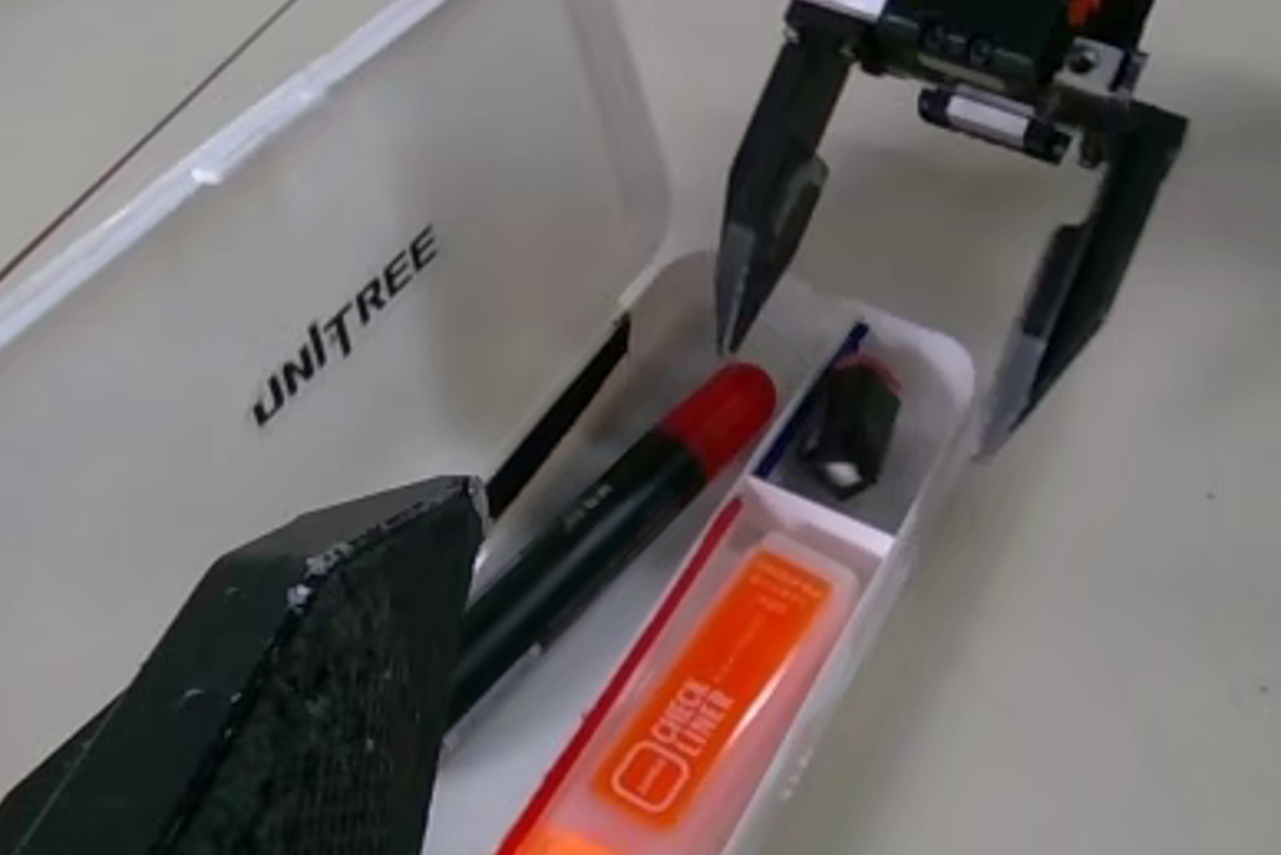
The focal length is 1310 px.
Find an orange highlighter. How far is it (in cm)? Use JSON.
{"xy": [632, 836], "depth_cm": 23.4}
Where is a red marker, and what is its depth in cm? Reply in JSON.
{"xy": [622, 496], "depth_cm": 27.9}
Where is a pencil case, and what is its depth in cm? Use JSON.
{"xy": [255, 490], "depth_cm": 22.8}
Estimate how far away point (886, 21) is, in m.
0.265
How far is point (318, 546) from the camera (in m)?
0.078
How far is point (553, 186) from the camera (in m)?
0.290
